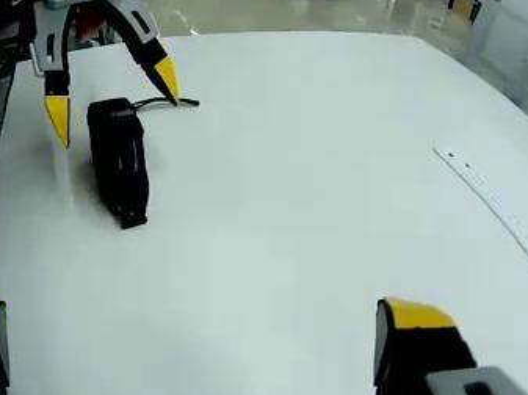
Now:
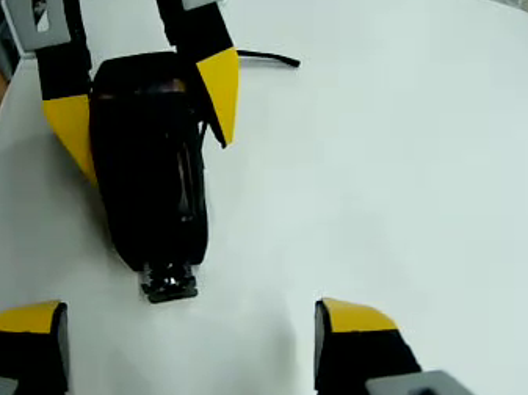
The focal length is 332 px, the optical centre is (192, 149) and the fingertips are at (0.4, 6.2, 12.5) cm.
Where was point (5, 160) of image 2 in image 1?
[12, 163]
